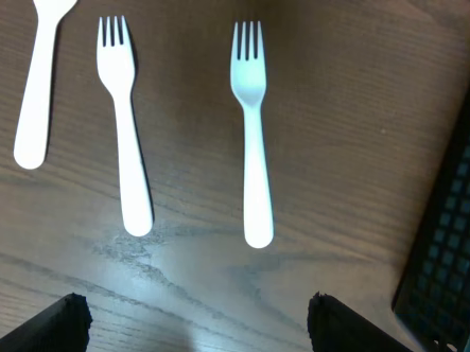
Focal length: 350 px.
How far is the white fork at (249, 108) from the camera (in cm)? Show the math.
Physical size ≈ 16.5 cm
Endpoints: (245, 22), (256, 247)
Size in pixels = √((256 - 245)² + (247 - 22)²) = 225 px
Depth = focal length · physical size / size in pixels = 350 · 16.5 / 225 = 25.7 cm
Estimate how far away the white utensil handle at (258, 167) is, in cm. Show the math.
Physical size ≈ 10.3 cm
Endpoints: (258, 110), (258, 247)
Size in pixels = 247 - 110 = 137 px
Depth = focal length · physical size / size in pixels = 350 · 10.3 / 137 = 26.3 cm
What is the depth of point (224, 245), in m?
0.267
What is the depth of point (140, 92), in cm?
25.0
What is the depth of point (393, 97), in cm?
25.3
